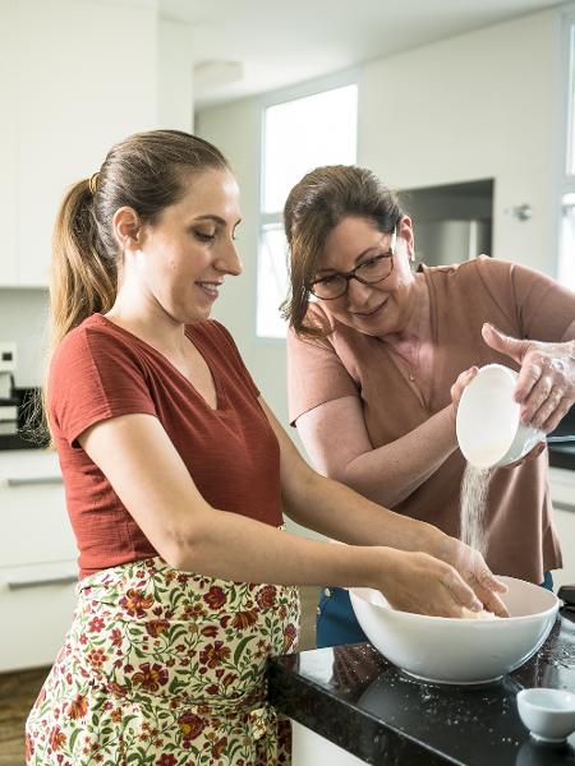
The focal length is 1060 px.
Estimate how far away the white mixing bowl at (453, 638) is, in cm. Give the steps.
Edges: (356, 619), (559, 603)
True size ≈ 25.1 cm
Size in pixels = √((559 - 356)² + (619 - 603)²) = 204 px
Depth = focal length · true size / size in pixels = 1060 · 25.1 / 204 = 130.4 cm
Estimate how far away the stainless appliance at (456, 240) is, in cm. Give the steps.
Edges: (415, 244), (490, 238)
True size ≈ 33.9 cm
Size in pixels = √((490 - 415)² + (244 - 238)²) = 75 px
Depth = focal length · true size / size in pixels = 1060 · 33.9 / 75 = 479.1 cm
